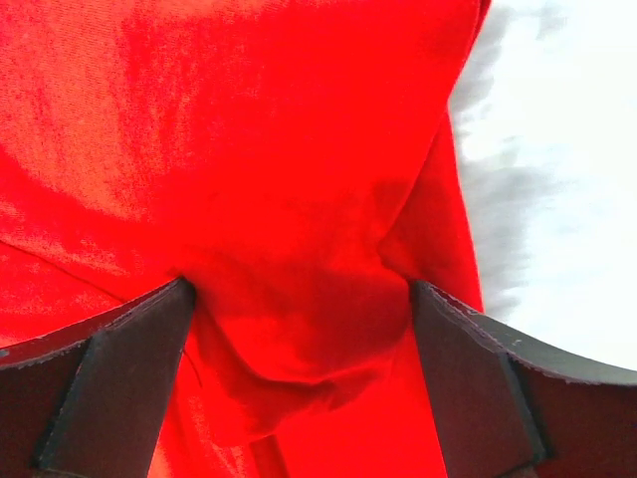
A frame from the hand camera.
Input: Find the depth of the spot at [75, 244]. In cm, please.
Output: 13.8 centimetres
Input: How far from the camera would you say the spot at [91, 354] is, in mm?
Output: 83 millimetres
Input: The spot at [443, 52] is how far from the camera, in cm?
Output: 11.7 centimetres
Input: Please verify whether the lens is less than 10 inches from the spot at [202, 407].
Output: yes
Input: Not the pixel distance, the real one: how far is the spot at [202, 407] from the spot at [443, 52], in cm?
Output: 16.0 centimetres
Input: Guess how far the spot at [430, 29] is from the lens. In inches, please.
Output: 4.5 inches
